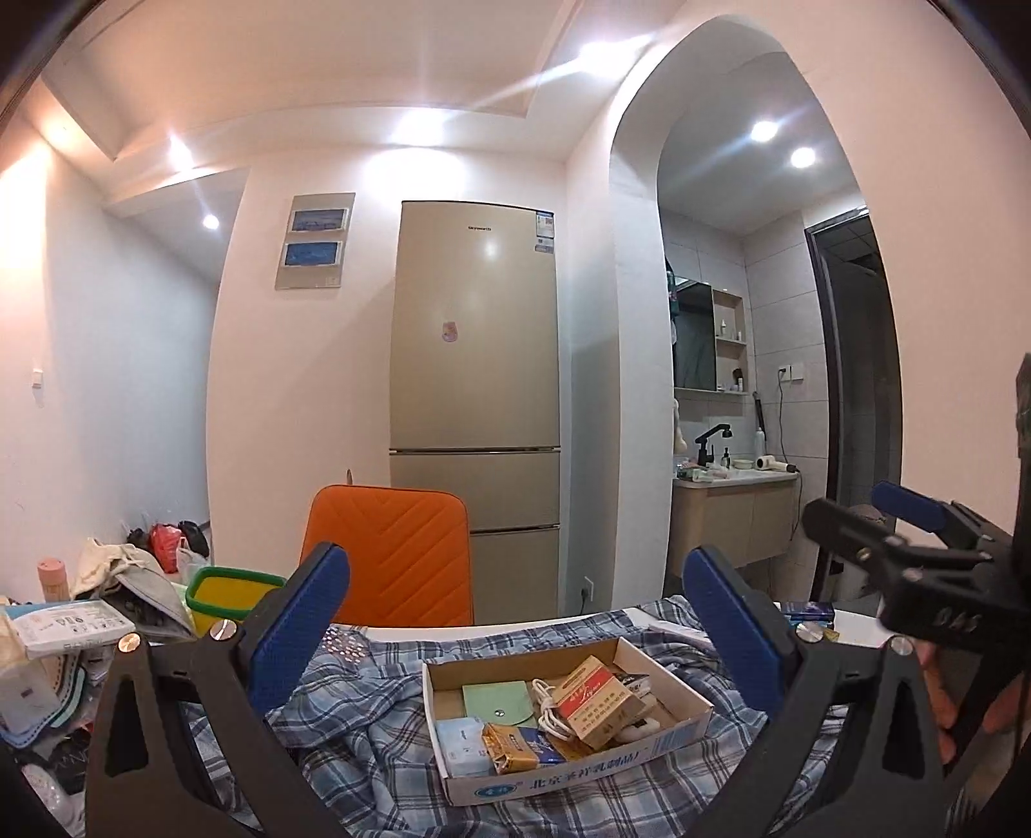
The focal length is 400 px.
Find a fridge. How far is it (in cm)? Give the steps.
Pixel: (474, 338)
Endpoints: (390, 412), (558, 412)
Size in pixels = 558 - 390 = 168 px
True size ≈ 51.0 cm
Distance = focal length * true size / size in pixels = 400 * 51.0 / 168 = 121.4 cm
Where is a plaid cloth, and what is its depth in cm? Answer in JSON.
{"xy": [352, 722], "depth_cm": 26.0}
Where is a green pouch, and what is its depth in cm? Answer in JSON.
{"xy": [506, 702], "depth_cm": 34.1}
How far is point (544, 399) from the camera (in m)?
1.227
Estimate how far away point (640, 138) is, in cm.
126.4
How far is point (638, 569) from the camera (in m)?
1.392
